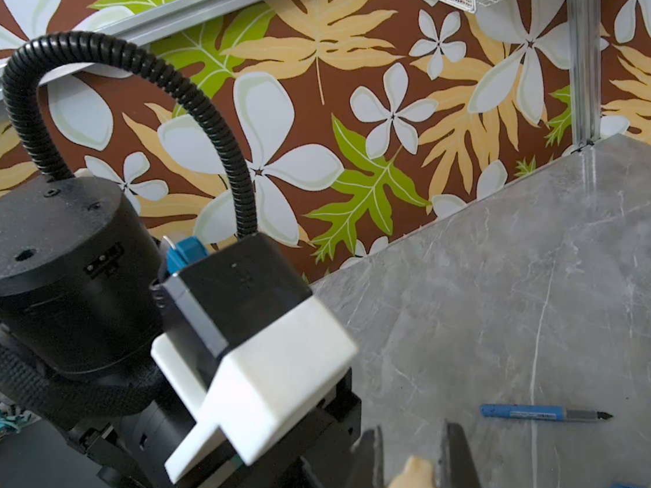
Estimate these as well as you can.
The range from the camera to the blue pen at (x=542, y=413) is 0.356 m.
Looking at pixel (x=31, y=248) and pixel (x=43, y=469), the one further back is pixel (x=43, y=469).
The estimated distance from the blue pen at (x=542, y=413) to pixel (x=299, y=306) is 0.356 m.
